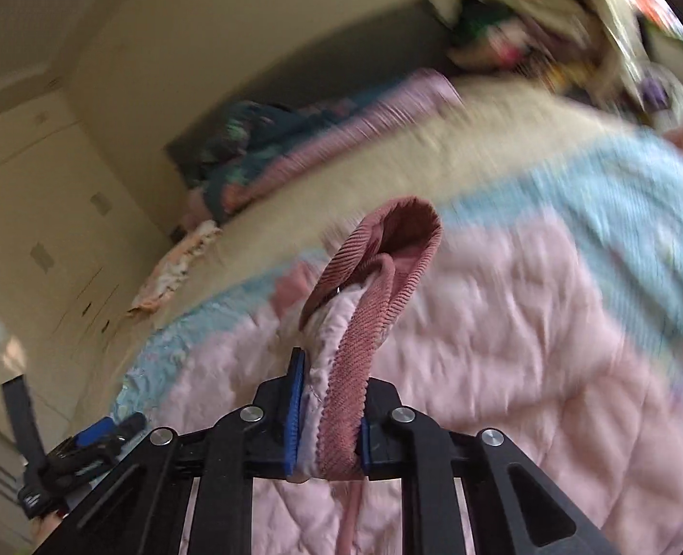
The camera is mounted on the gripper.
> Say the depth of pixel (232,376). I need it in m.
approx. 0.36 metres
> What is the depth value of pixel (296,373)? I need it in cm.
approx. 10 centimetres
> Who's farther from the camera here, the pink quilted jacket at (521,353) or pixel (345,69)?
pixel (345,69)
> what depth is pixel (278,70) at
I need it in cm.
approx. 154 centimetres
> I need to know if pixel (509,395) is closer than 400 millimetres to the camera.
yes
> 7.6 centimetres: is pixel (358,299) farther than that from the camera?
yes
